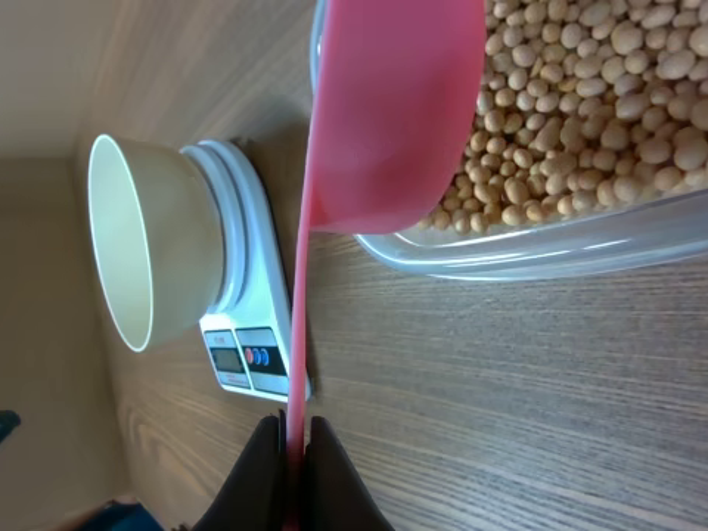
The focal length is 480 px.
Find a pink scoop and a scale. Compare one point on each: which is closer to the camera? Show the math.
Pink scoop: at (400, 46), depth ≈ 9.9 cm
Scale: at (247, 319), depth ≈ 37.9 cm
Compare the depths: 9.9 < 37.9
Answer: pink scoop
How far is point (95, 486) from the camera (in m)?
1.036
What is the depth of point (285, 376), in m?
0.354
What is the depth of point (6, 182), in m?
1.031
